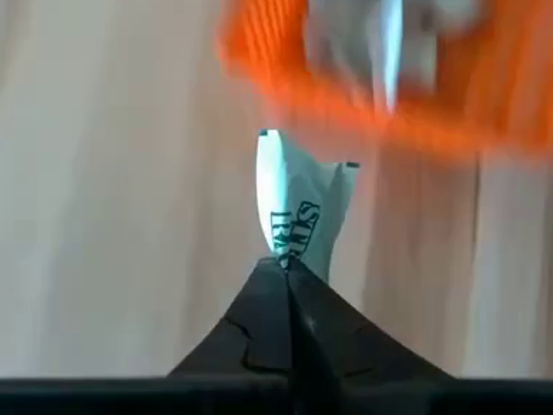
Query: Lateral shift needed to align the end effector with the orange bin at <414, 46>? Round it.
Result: 6 centimeters to the right
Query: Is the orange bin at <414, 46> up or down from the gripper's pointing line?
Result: Up
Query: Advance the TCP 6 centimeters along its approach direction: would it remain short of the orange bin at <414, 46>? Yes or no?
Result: Yes
